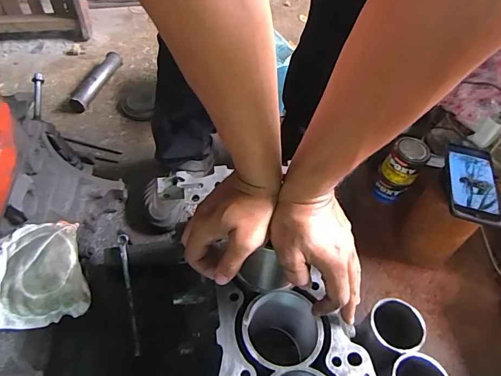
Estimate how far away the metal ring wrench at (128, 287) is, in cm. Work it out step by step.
Edge pixels: (122, 233), (135, 356)
Physical span across the line of sight ≈ 22.4 cm
Span in the image = √((135 − 122)² + (356 − 233)²) = 124 px
Focal length ≈ 380 px
Depth = focal length × physical span ÷ span in the image = 380 × 22.4 ÷ 124 = 68.6 cm
